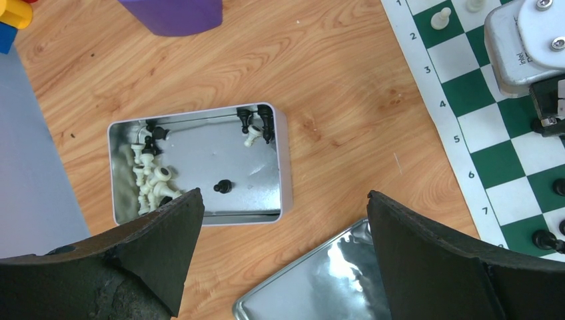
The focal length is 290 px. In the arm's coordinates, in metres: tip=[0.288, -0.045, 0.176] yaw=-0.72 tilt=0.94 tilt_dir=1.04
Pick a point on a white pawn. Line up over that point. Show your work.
White pawn: at (440, 19)
Going straight down, the gripper lands at: (323, 183)
Gap right in the picture ≈ 0.113 m
Gap up in the picture ≈ 0.159 m
Picture right, in the arm's axes = (cos(yaw), sin(yaw)) = (cos(-0.72), sin(-0.72)) = (0.752, -0.659)
Picture up, in the arm's axes = (-sin(yaw), cos(yaw)) = (0.659, 0.752)
Move = gap right × picture right + gap up × picture up = 0.113 × (0.752, -0.659) + 0.159 × (0.659, 0.752) = (0.190, 0.045) m
Goal = tip + move = (0.288, -0.045) + (0.190, 0.045) = (0.478, 0.000) m
Distance to move = √(0.190² + 0.045²) = 0.195 m
Lined up before the move (within 0.02 m)? 0.195 ≥ 0.02, so no
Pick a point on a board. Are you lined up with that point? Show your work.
Board: at (507, 161)
Going straight down, the gripper lands at: (323, 183)
Gap right in the picture ≈ 0.174 m
Gap up in the picture ≈ 0.024 m
Picture right, in the arm's axes = (cos(yaw), sin(yaw)) = (cos(-0.72), sin(-0.72)) = (0.752, -0.659)
Picture up, in the arm's axes = (-sin(yaw), cos(yaw)) = (0.659, 0.752)
Move = gap right × picture right + gap up × picture up = 0.174 × (0.752, -0.659) + 0.024 × (0.659, 0.752) = (0.147, -0.097) m
Goal = tip + move = (0.288, -0.045) + (0.147, -0.097) = (0.435, -0.142) m
Distance to move = √(0.147² + (-0.097)²) = 0.176 m
Lined up (within 0.02 m)? 0.176 ≥ 0.02, so no
